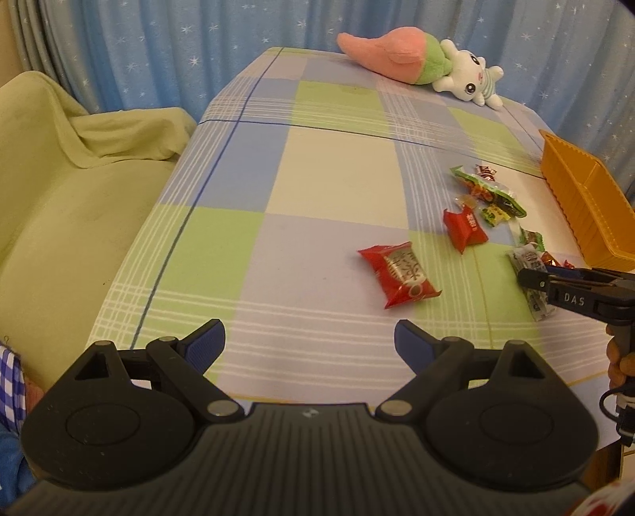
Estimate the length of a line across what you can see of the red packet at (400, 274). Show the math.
Actual size ≈ 5.1 cm
Edges: (387, 245), (413, 301)
Size in the image = √((413 − 387)² + (301 − 245)²) = 62 px
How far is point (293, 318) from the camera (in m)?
0.23
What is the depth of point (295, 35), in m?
0.66
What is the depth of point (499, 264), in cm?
27.5
